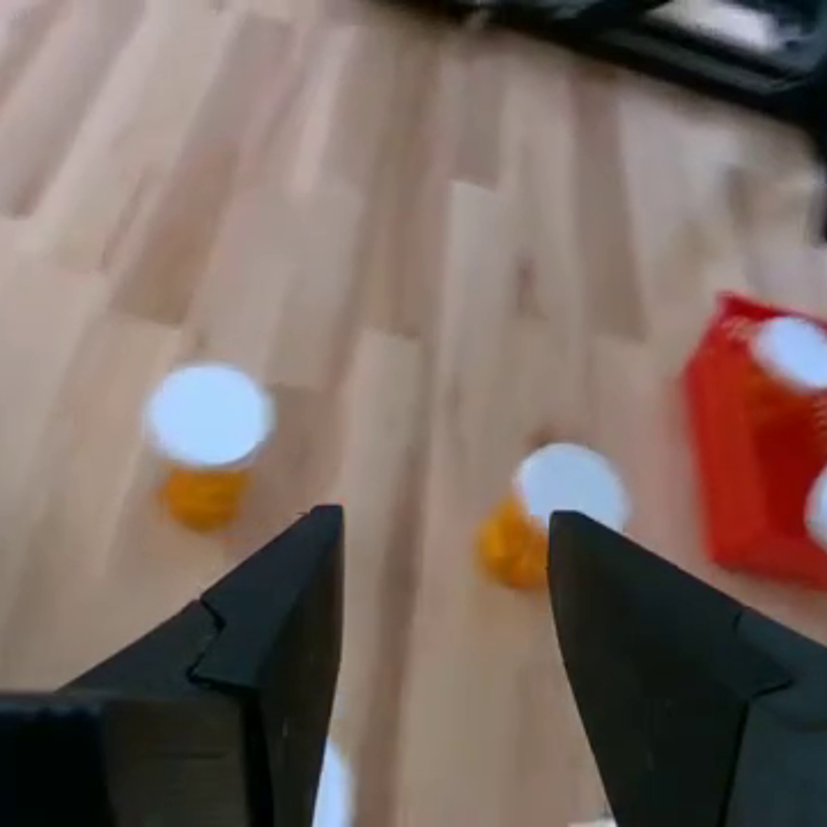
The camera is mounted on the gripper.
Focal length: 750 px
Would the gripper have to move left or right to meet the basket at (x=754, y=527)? Right.
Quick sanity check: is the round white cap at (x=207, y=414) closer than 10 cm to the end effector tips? No.
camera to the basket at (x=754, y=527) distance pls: Roughly 35.2 cm.
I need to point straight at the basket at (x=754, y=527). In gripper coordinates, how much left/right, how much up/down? Right 16.3 cm and down 11.2 cm.
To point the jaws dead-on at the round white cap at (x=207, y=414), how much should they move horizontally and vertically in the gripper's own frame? Left 7.8 cm and down 3.7 cm.
